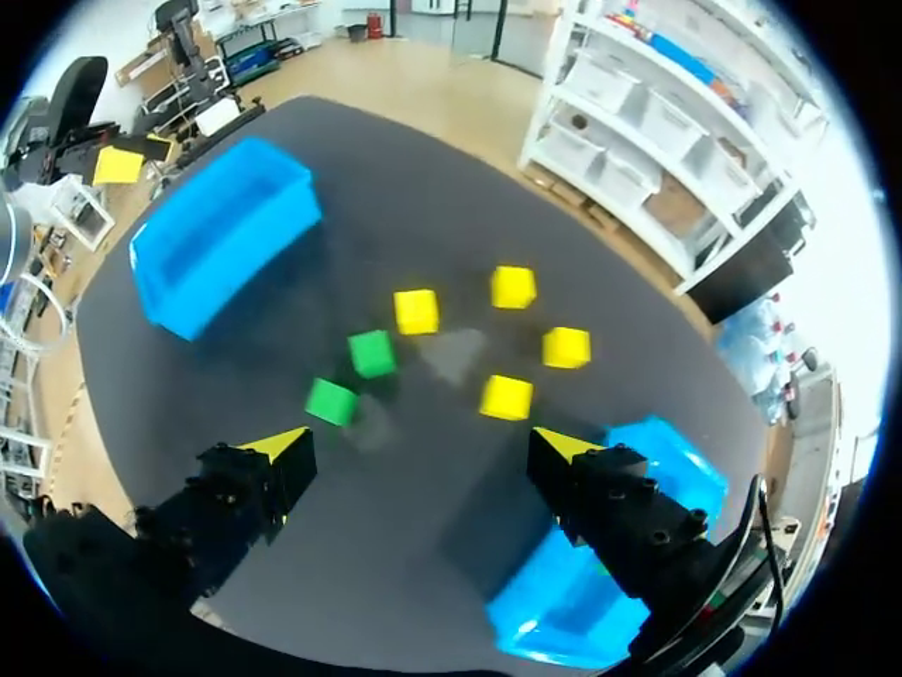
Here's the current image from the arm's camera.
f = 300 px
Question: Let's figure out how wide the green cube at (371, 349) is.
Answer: roughly 0.032 meters

